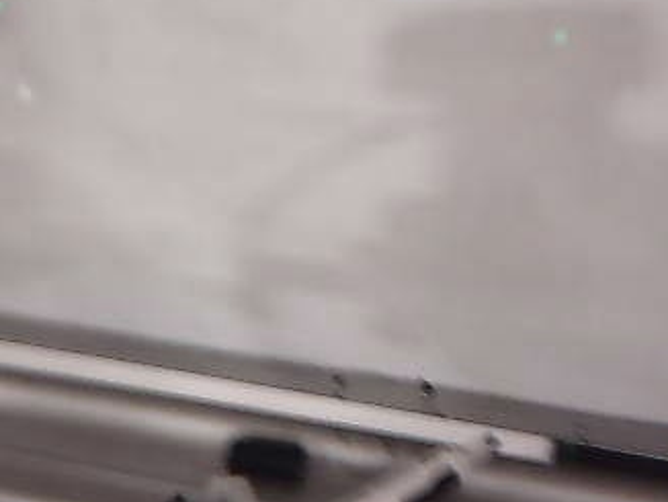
distant one of point column 599, row 132, point column 214, row 265: point column 214, row 265
point column 587, row 37 camera depth: 28 cm
point column 531, row 218 distance from viewpoint: 33 cm
point column 593, row 291 camera range: 34 cm
point column 482, row 244 distance to camera: 34 cm
Euclidean distance point column 482, row 244 to point column 214, row 265: 11 cm
distance from point column 587, row 37 to point column 593, row 291: 10 cm
